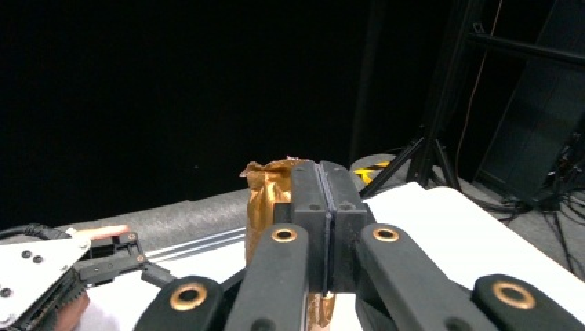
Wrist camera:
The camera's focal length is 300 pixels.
How far is point (x=515, y=174) from point (x=387, y=116), in centimeters? Roughly 60.3 centimeters in a straight line.
What is the distance between the camera and point (x=491, y=19), in centimeters? I'd estimate 102.9 centimeters.
Where along the depth axis is point (x=515, y=174), counting from the camera, in centimeters? Roughly 129.6 centimeters.
Please report the distance between the lens and point (x=483, y=124). Answer in centimeters. 116.0 centimeters or so.
How far is it from point (x=491, y=19) over to point (x=366, y=291), in centimeters? About 128.7 centimeters, straight-line.
